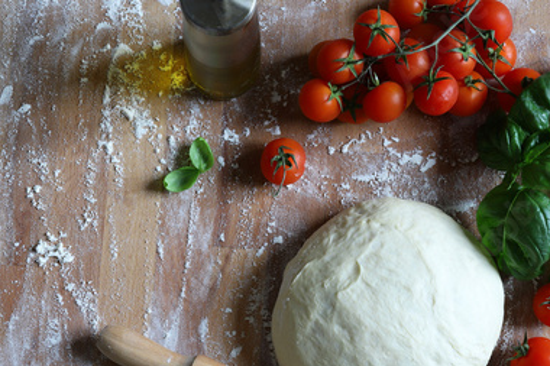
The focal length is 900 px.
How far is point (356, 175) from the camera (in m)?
0.63
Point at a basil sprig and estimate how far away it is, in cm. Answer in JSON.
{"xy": [193, 169], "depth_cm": 62.1}
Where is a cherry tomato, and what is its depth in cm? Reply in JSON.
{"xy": [539, 363], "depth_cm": 58.8}
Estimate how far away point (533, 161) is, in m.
0.57
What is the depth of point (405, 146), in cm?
62.8
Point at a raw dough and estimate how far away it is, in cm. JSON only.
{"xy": [388, 311], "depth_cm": 56.4}
